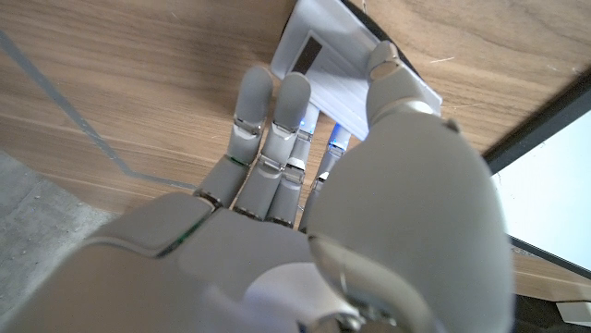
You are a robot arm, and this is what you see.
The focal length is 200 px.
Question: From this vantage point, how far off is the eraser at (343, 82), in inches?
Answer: 4.9

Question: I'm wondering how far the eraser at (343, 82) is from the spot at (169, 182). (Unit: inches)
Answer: 13.4

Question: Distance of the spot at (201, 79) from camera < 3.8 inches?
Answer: Nope

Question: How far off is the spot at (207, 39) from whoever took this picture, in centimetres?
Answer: 15.1

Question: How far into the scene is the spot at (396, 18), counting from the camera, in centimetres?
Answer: 12.5

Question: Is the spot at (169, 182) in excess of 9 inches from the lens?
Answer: Yep

